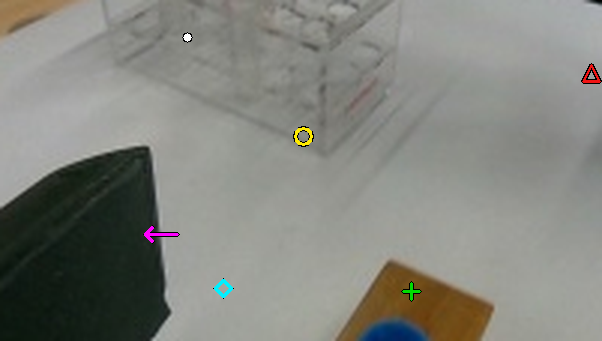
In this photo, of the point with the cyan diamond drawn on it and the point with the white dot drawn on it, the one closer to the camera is the point with the cyan diamond drawn on it.
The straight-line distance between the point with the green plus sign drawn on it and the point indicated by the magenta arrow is 11.7 cm.
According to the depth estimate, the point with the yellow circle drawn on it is 37.2 cm from the camera.
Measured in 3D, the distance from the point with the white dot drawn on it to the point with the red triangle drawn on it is 26.5 cm.
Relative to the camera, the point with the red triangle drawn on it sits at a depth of 42.2 cm.
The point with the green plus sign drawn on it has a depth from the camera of 19.0 cm.
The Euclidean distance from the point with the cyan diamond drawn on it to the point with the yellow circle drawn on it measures 10.8 cm.
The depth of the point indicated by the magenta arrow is 8.9 cm.
